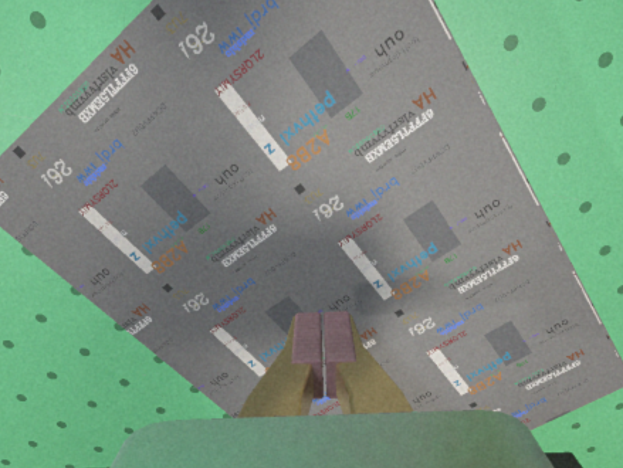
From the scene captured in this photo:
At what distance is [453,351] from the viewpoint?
0.163 meters

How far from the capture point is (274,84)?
0.121m

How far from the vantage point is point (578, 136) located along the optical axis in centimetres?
16.1

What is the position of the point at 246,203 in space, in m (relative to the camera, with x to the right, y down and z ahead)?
(-0.023, -0.011, 0.137)

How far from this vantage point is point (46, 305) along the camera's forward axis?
0.640ft

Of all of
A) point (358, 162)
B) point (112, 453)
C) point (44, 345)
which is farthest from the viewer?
point (112, 453)

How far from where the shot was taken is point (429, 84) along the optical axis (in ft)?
0.397

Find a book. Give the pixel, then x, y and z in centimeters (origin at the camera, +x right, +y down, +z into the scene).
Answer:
(305, 199), at (-0.2, -1.2, 13.6)

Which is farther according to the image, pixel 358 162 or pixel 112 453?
pixel 112 453

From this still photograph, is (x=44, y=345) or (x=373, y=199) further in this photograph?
(x=44, y=345)

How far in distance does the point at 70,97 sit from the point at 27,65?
0.161 feet

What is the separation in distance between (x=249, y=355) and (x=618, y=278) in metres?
0.187

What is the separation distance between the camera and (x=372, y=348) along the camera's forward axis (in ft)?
0.533

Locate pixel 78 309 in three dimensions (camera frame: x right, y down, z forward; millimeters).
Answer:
(-119, 39, 196)

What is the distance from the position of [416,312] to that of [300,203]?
0.067 metres

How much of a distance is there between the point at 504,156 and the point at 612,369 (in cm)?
11.9

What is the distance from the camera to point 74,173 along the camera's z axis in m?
0.133

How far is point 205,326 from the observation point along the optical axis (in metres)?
0.158
